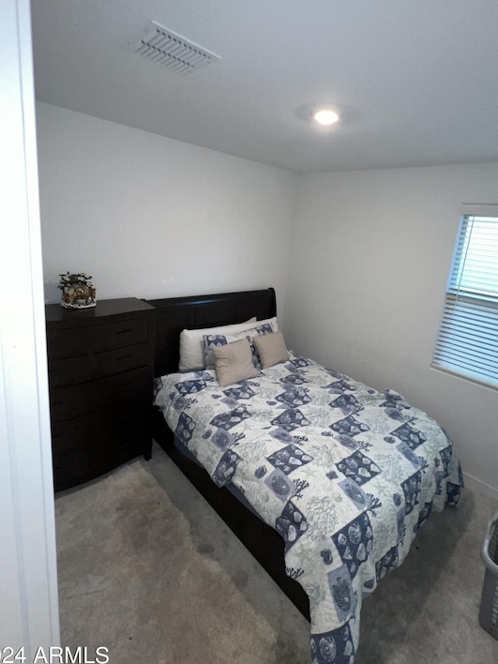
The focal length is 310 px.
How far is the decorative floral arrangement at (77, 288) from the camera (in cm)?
212.5
